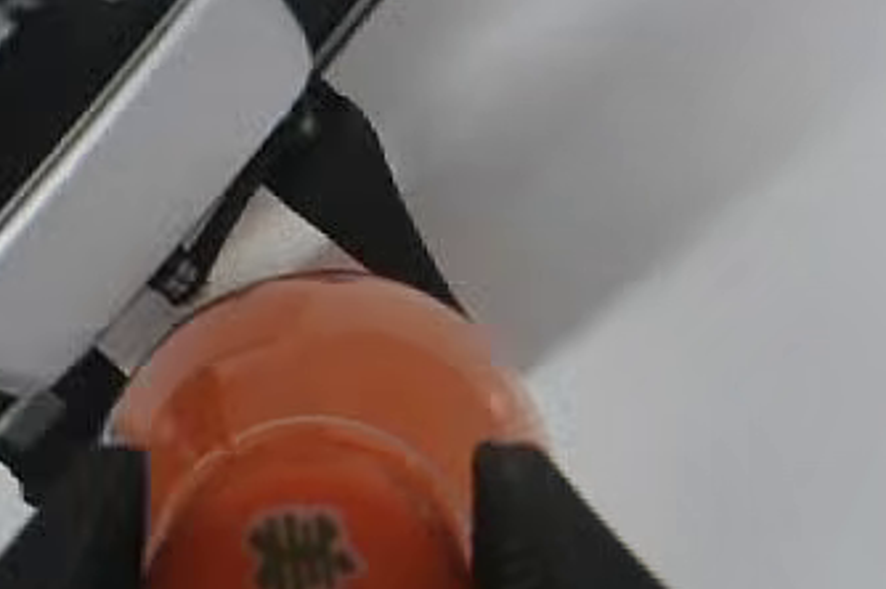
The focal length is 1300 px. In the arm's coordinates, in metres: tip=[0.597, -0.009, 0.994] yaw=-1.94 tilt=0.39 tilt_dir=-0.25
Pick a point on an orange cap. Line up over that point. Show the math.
Orange cap: at (309, 547)
Going straight down, the gripper lands at: (314, 548)
Offset right in the image ≈ 0.001 m
Offset up in the image ≈ 0.004 m
Image right, in the arm's axes = (cos(yaw), sin(yaw)) = (cos(-1.94), sin(-1.94)) = (-0.361, -0.933)
Image up, in the arm's axes = (-sin(yaw), cos(yaw)) = (0.933, -0.361)
Move = offset right · image right + offset up · image up = 0.001 · (-0.361, -0.933) + 0.004 · (0.933, -0.361) = (0.003, -0.002) m
Goal = tip + move = (0.597, -0.009) + (0.003, -0.002) = (0.600, -0.011) m
Length of the move = √(0.003² + (-0.002)²) = 0.004 m
Already lined up (within 0.02 m)? 0.004 < 0.02, so yes
